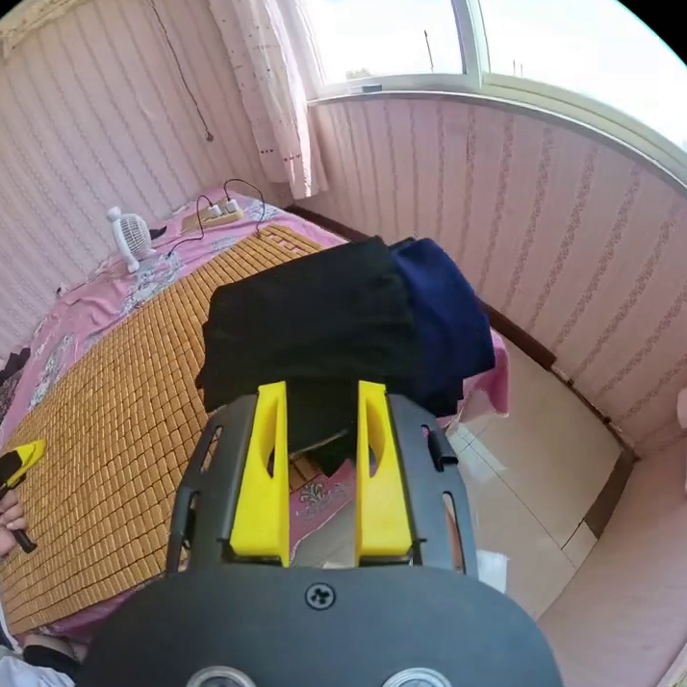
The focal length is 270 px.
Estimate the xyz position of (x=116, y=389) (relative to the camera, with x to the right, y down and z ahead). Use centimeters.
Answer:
(-60.7, 10.1, 56.2)

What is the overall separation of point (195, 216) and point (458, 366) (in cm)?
154.6

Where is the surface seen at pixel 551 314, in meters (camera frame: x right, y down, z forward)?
(0.827, -0.145, 0.907)

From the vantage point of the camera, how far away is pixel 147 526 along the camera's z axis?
1.079 feet

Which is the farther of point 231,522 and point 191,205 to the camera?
point 191,205

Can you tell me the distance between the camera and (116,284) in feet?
3.280

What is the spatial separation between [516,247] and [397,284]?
0.901 meters

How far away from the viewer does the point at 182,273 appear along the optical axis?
0.873m

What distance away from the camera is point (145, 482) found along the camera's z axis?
38.5cm

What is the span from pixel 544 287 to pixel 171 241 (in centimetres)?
164.5

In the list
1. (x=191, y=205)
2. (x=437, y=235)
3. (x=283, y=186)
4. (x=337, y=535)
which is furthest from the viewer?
(x=283, y=186)

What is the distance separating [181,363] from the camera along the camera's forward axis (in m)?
0.570

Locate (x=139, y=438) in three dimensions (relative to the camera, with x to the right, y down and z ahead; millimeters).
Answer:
(-438, 189, 452)

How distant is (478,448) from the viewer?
848mm

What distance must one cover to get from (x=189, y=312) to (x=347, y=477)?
0.617 metres

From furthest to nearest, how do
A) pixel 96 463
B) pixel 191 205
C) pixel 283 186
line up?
pixel 283 186 → pixel 191 205 → pixel 96 463

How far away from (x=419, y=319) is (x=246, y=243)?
794 millimetres

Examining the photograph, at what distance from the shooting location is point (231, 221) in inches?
42.47

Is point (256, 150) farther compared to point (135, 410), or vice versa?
point (256, 150)

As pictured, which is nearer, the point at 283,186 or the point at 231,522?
the point at 231,522

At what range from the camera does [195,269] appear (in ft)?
2.845

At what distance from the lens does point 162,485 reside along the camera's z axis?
380mm

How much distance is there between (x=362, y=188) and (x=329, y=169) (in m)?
0.288
